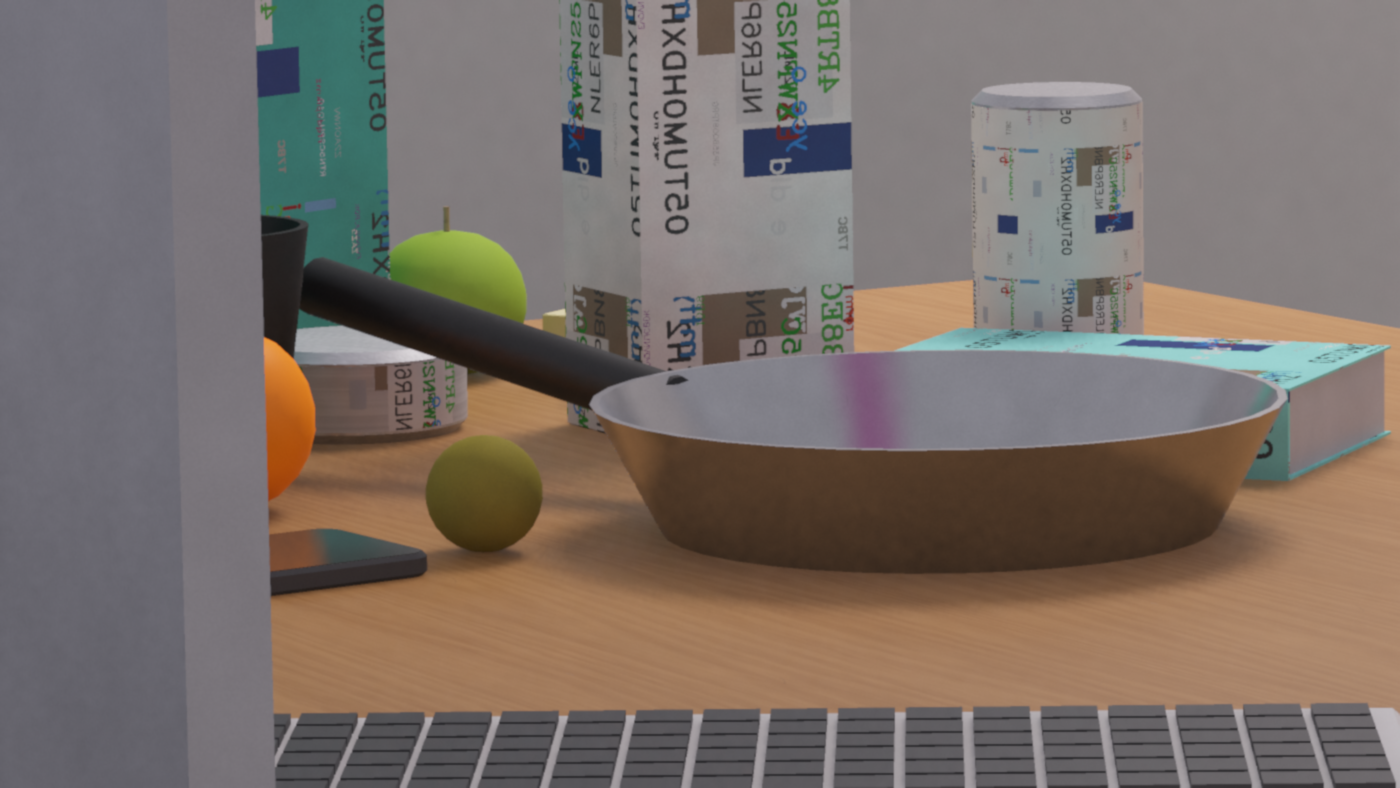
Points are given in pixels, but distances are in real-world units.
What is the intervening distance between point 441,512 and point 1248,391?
0.29 m

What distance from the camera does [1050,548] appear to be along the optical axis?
7.089 ft

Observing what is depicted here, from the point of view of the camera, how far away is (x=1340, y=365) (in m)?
2.39

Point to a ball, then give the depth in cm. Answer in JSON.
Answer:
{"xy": [484, 493], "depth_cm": 219.6}

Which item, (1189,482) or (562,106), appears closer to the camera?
(1189,482)

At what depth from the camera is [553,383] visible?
2341mm

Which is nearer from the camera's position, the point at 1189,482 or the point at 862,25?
the point at 1189,482

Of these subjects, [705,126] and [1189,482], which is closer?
[1189,482]

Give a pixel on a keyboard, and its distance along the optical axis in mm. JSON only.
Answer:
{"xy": [849, 748], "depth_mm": 1786}

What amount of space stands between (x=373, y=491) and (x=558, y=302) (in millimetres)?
3813

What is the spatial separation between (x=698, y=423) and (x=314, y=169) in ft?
1.01

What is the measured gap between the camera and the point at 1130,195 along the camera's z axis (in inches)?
99.01

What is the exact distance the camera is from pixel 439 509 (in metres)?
2.20

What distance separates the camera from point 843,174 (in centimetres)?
247.7

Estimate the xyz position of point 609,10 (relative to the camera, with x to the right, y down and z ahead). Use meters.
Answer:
(-0.034, -0.144, 2.447)

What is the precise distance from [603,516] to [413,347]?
0.13 meters

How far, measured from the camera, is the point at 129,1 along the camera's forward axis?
1355 millimetres

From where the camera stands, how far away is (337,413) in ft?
8.07

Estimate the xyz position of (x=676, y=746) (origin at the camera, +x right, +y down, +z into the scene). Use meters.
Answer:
(-0.006, 0.097, 1.793)
